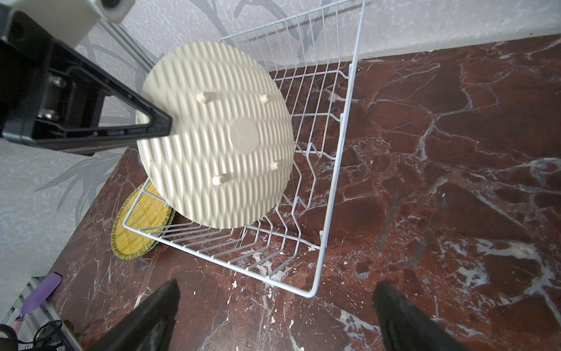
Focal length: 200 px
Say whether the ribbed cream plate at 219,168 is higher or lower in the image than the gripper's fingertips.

higher

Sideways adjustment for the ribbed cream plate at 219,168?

left by 53mm

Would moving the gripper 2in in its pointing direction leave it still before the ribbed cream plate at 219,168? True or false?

true

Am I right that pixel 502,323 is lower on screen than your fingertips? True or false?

true

